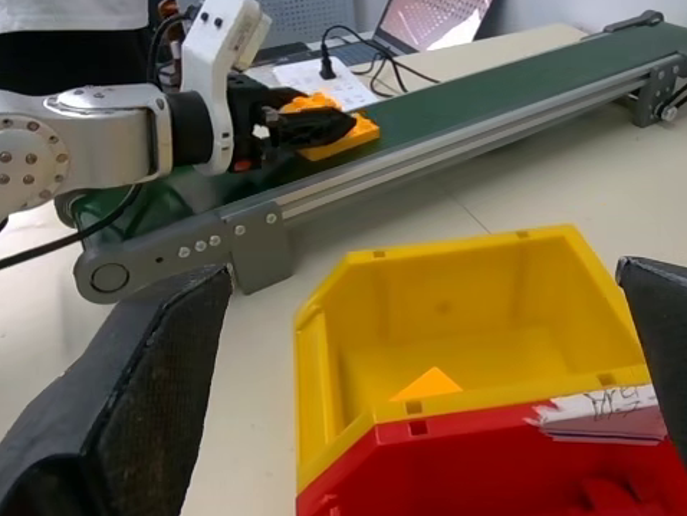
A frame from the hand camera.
the surface at (201, 335) vs the surface at (368, 145), which is further away

the surface at (368, 145)

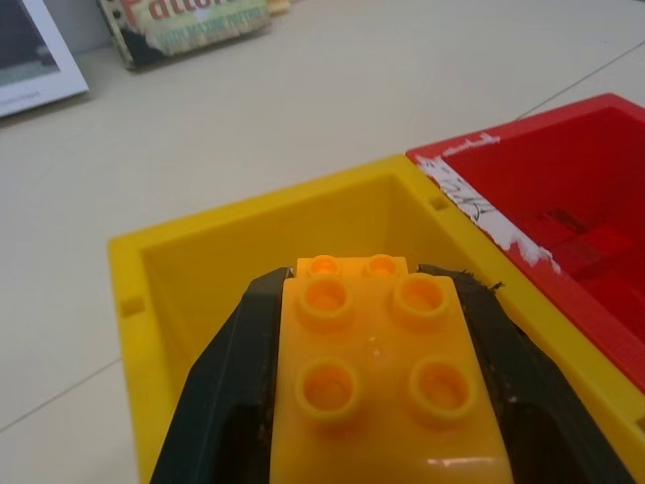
the surface at (401, 328) vs the surface at (317, 180), which is further away

the surface at (317, 180)

